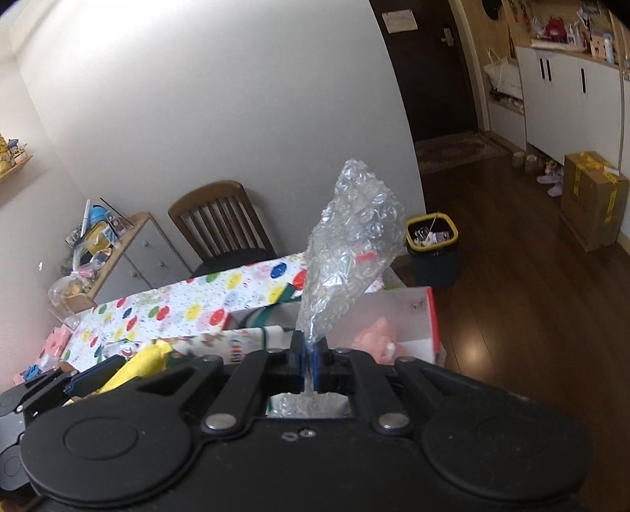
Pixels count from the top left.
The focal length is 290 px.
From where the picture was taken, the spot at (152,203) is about 50.9 inches away.
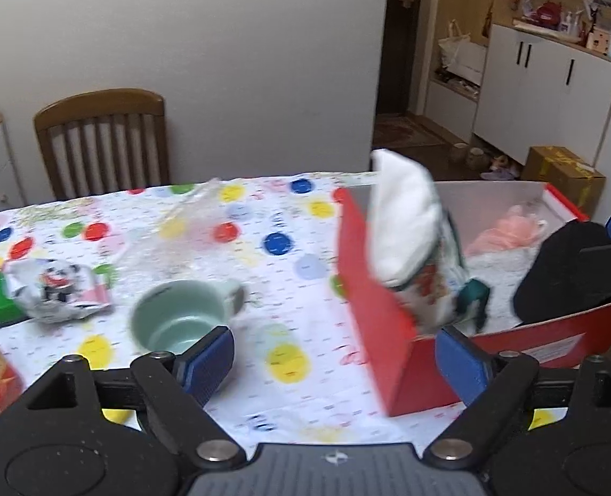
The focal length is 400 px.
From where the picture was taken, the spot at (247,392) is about 13.1 inches away.
